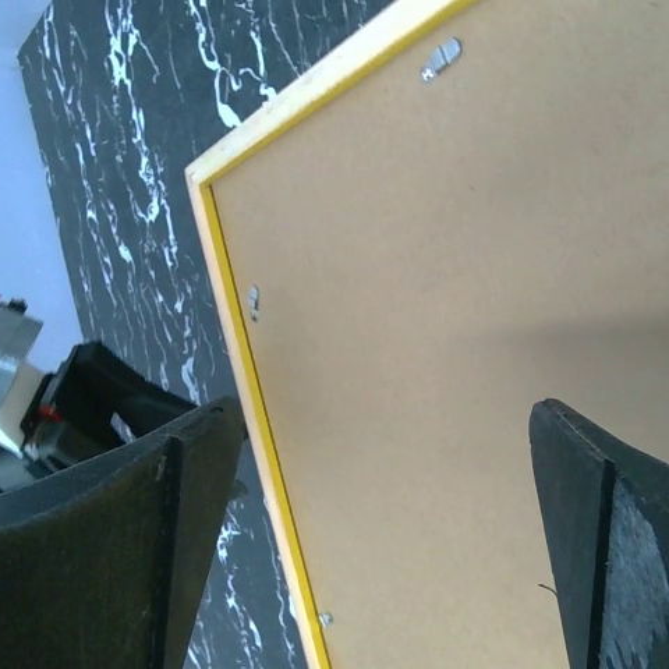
### distance from fingertips to the brown backing board seen at (484,226) (mm)? Leave out the unit.
128

